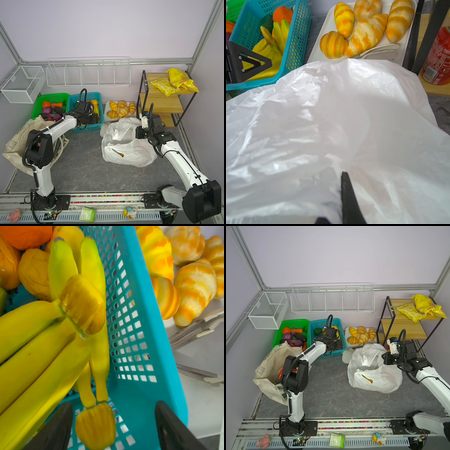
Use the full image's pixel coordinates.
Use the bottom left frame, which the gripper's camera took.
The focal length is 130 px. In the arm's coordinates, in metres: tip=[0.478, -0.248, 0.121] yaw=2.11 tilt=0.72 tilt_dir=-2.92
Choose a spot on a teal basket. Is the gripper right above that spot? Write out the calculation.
Teal basket: at (136, 335)
Going straight down, the gripper lands at: (98, 397)
Error right in the image ≈ 0.034 m
Error up in the image ≈ 0.060 m
Image right, in the arm's axes = (cos(yaw), sin(yaw)) = (cos(2.11), sin(2.11)) = (-0.513, 0.858)
Image up, in the arm's axes = (-sin(yaw), cos(yaw)) = (-0.858, -0.513)
Move = error right × image right + error up × image up = 0.034 × (-0.513, 0.858) + 0.060 × (-0.858, -0.513) = (-0.069, -0.002) m
Target = tip + move = (0.478, -0.248) + (-0.069, -0.002) = (0.409, -0.250) m
Length of the move = √((-0.069)² + (-0.002)²) = 0.069 m
Lined up (within 0.02 m)? 0.069 ≥ 0.02, so no
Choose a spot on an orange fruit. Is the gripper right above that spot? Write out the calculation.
Orange fruit: at (22, 235)
Going straight down, the gripper lands at: (98, 397)
Error right in the image ≈ -0.095 m
Error up in the image ≈ 0.171 m
Image right, in the arm's axes = (cos(yaw), sin(yaw)) = (cos(2.11), sin(2.11)) = (-0.513, 0.858)
Image up, in the arm's axes = (-sin(yaw), cos(yaw)) = (-0.858, -0.513)
Move = error right × image right + error up × image up = -0.095 × (-0.513, 0.858) + 0.171 × (-0.858, -0.513) = (-0.098, -0.169) m
Target = tip + move = (0.478, -0.248) + (-0.098, -0.169) = (0.380, -0.417) m
Length of the move = √((-0.098)² + (-0.169)²) = 0.195 m
Lined up (within 0.02 m)? 0.195 ≥ 0.02, so no
